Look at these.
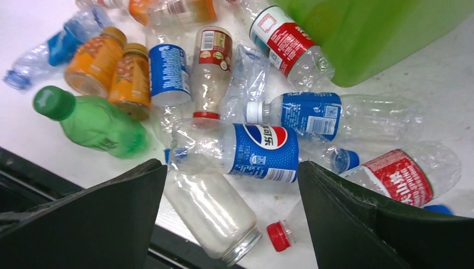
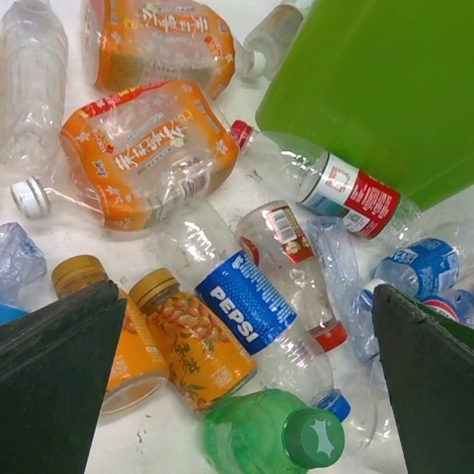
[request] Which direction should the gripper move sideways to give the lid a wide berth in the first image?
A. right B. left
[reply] A.
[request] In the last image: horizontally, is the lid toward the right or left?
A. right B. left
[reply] A.
